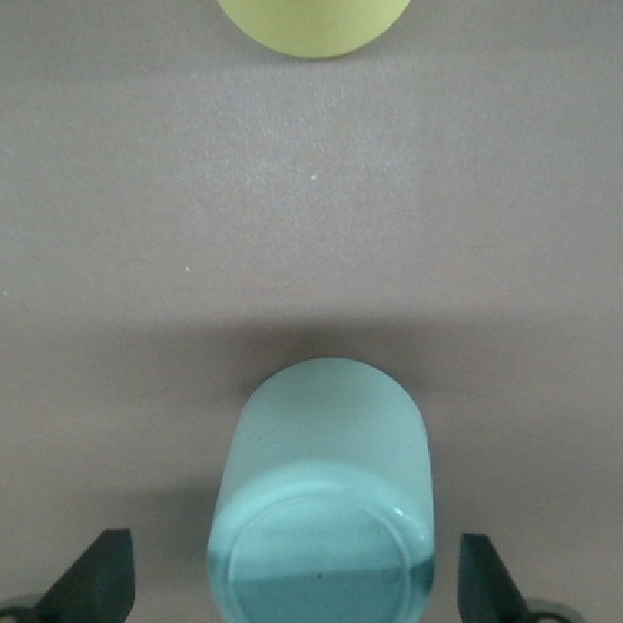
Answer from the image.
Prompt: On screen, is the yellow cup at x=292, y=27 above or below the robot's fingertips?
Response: above

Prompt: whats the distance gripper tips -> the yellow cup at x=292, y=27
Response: 163 mm

